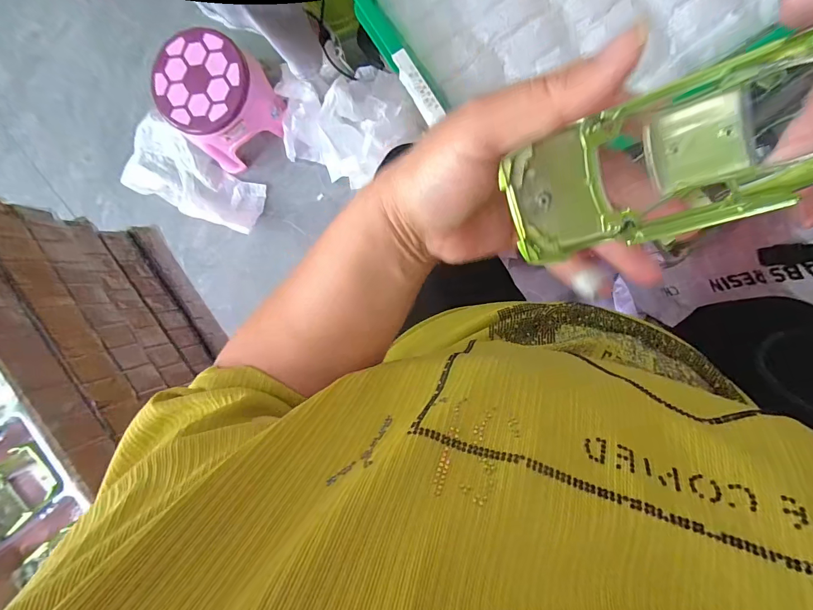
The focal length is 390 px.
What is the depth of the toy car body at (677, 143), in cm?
16.1
